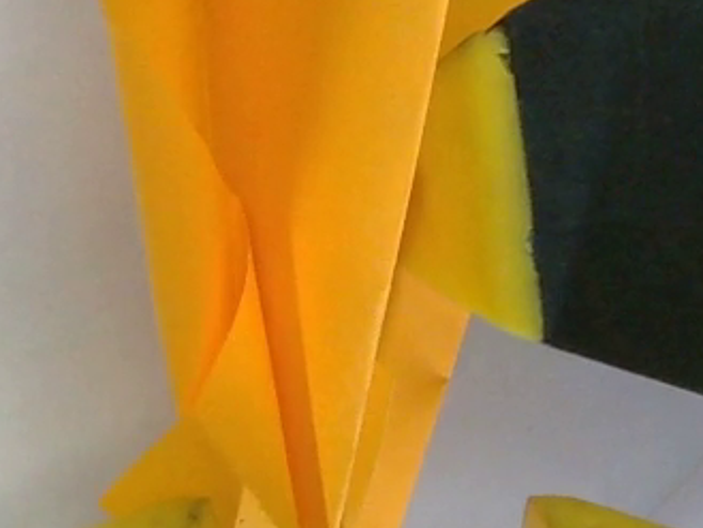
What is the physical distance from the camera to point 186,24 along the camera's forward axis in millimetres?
104

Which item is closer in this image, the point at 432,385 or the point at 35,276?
the point at 35,276

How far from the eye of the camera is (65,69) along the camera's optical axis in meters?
0.112

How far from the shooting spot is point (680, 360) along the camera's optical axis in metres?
0.086

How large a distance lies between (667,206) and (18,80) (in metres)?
0.082

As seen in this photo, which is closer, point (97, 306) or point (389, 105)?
point (389, 105)

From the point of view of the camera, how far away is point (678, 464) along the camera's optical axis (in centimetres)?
17.5

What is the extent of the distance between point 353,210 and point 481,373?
68mm

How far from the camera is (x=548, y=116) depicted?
8.9cm

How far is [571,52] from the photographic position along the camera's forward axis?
0.284ft

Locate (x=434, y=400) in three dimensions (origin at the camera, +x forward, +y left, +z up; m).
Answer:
(0.141, -0.014, -0.023)

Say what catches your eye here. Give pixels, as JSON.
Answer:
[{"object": "paper plane", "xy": [293, 125]}]

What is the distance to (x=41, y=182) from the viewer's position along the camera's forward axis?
0.369 feet

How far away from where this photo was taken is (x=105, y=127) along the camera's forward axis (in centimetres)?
11.5

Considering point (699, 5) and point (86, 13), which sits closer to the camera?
point (699, 5)

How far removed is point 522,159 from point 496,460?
0.078m

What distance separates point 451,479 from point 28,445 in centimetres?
7.1

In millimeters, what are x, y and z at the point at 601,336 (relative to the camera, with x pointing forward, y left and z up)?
(90, -27, -8)
